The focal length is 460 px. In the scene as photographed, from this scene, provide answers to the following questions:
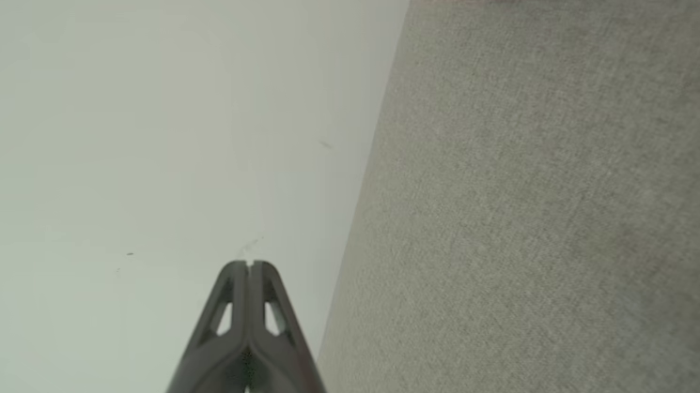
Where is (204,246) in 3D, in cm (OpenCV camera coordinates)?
(-20.3, 6.7, 61.5)

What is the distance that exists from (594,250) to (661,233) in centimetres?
2.3

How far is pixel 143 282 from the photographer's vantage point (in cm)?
61.6

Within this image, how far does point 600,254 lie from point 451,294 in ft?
0.288

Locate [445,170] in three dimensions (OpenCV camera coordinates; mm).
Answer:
(49, -14, 270)

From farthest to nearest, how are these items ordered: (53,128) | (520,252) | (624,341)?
1. (53,128)
2. (520,252)
3. (624,341)

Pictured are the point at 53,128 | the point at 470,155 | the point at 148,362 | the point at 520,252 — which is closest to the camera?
the point at 520,252

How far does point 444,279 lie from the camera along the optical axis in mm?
252

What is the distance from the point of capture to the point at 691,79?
0.147 m

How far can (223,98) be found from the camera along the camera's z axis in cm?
54.7

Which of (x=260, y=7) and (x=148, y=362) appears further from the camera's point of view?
(x=148, y=362)

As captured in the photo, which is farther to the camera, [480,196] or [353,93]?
[353,93]

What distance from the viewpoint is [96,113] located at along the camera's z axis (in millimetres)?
519

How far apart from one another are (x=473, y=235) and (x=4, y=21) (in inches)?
21.09

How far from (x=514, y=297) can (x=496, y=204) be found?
0.043 metres

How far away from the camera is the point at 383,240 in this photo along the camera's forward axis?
34.4 centimetres

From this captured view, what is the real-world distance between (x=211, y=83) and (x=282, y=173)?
14.0cm

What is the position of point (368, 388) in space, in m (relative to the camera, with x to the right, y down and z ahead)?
(0.013, 0.139, 0.333)

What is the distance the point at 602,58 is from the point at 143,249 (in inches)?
22.46

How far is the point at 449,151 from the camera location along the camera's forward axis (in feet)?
0.882

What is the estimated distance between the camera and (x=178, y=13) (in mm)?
501

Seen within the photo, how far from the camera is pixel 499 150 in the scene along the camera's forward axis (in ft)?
0.738

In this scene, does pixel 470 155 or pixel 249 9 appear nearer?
pixel 470 155
